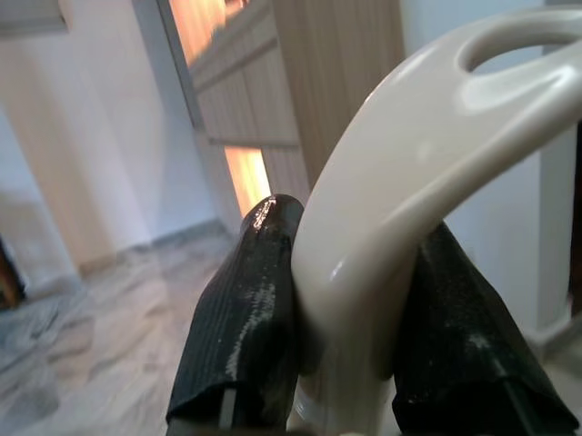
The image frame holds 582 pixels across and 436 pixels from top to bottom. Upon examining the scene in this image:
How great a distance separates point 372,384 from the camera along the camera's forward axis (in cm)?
7.4

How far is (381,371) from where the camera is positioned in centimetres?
7.2

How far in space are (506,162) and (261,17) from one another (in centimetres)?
111.6

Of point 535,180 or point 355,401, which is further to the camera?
point 535,180

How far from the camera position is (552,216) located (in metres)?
0.937

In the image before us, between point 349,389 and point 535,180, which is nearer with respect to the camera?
point 349,389

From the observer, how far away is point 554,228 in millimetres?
951

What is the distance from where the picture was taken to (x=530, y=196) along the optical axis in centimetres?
94.8

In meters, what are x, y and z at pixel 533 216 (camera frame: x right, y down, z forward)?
(0.631, 0.009, 0.955)

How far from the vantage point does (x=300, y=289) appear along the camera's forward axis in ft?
0.212

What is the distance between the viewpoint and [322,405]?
0.247ft

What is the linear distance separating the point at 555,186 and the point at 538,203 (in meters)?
0.054

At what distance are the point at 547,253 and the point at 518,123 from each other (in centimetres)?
110.7

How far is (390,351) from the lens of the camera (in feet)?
0.224

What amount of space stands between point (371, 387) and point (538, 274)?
1.126 m

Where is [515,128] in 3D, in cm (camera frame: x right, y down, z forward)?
(4.1, -1.6, 6.8)

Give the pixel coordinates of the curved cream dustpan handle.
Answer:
[410,172]
